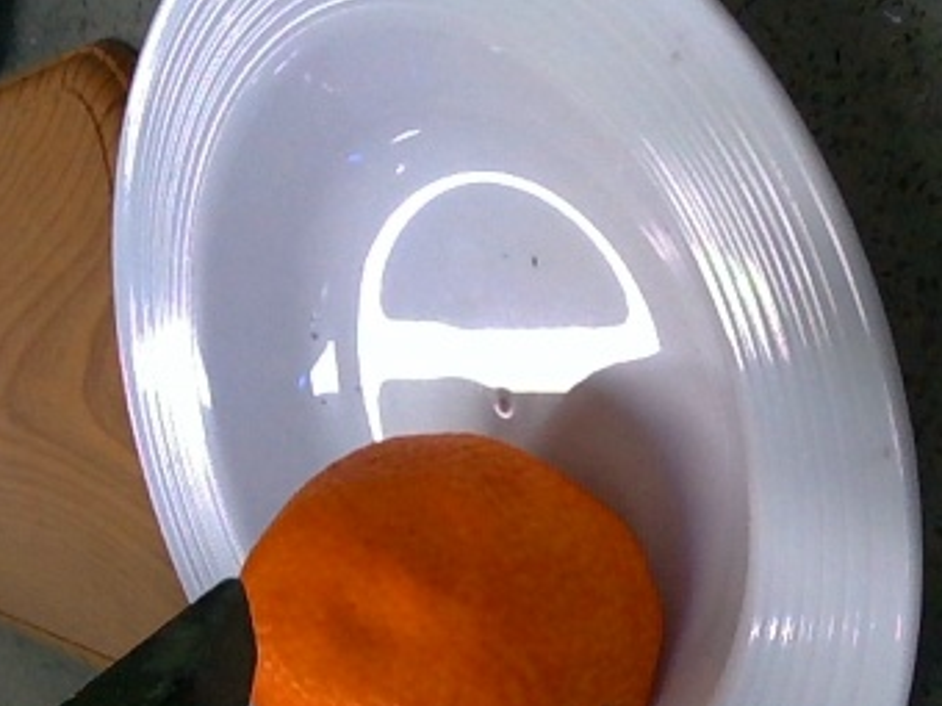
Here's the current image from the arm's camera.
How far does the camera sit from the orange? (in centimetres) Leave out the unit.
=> 17.0
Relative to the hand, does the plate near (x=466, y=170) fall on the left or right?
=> left
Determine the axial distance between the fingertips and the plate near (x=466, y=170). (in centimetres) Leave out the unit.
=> 13.7
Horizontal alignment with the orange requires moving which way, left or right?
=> left
